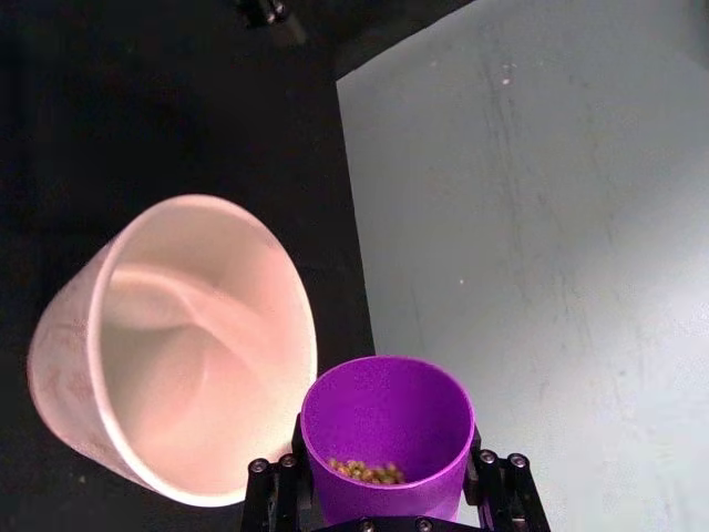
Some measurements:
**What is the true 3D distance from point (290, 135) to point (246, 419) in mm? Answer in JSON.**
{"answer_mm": 286}

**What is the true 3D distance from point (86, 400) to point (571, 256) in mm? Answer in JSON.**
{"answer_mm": 677}

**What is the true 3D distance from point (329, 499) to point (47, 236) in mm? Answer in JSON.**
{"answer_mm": 183}

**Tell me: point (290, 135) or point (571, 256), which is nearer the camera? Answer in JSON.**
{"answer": "point (290, 135)"}

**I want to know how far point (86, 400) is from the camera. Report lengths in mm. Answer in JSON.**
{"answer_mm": 145}

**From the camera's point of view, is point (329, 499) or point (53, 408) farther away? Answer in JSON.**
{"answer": "point (53, 408)"}

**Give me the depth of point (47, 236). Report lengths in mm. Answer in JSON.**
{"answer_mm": 210}

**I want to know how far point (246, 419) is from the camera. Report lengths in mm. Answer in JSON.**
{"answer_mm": 237}

